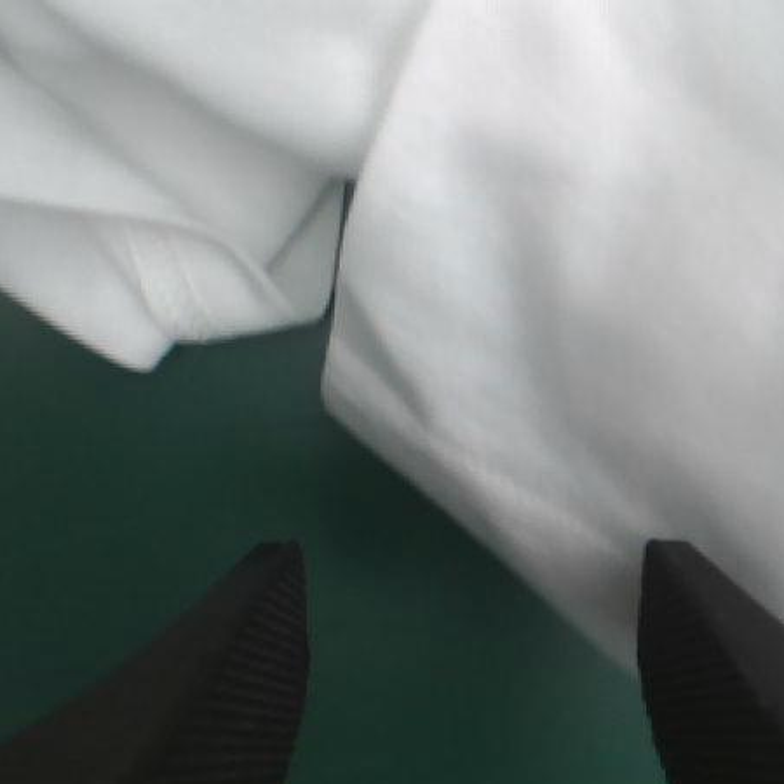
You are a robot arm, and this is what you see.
the white cloth seen at (680, 251) position wrt fingertips:
right: 2.9 centimeters, up: 4.8 centimeters, forward: 1.3 centimeters
